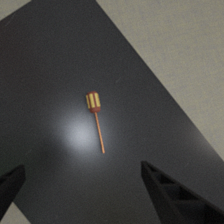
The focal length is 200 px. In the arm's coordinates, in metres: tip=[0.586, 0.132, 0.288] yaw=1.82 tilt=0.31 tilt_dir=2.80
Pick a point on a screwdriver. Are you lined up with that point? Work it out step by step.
Screwdriver: at (94, 109)
Spot straight below the gripper: (69, 144)
Gap right in the image ≈ 0.049 m
Gap up in the image ≈ 0.065 m
Image right, in the arm's axes = (cos(yaw), sin(yaw)) = (cos(1.82), sin(1.82)) = (-0.247, 0.969)
Image up, in the arm's axes = (-sin(yaw), cos(yaw)) = (-0.969, -0.247)
Move = gap right · image right + gap up · image up = 0.049 · (-0.247, 0.969) + 0.065 · (-0.969, -0.247) = (-0.075, 0.031) m
New position = tip + move = (0.586, 0.132) + (-0.075, 0.031) = (0.511, 0.163) m
Distance to move = √((-0.075)² + 0.031²) = 0.081 m
Lined up (within 0.02 m)? 0.081 ≥ 0.02, so no
